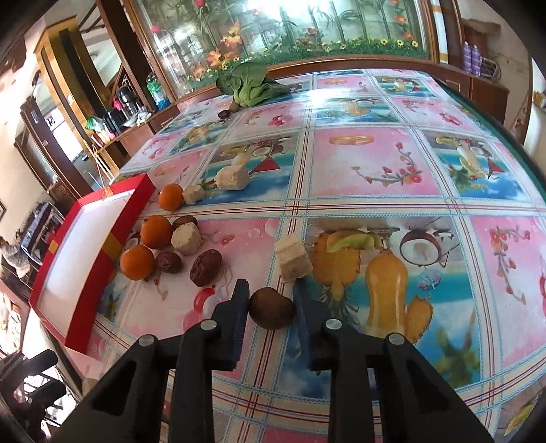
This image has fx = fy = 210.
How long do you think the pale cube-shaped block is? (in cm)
2.7 cm
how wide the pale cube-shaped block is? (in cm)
1.8 cm
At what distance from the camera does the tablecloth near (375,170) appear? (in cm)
17.6 cm
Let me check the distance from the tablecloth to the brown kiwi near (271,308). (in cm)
15.6 cm
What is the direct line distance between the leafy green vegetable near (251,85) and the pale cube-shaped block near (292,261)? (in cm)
41.3 cm
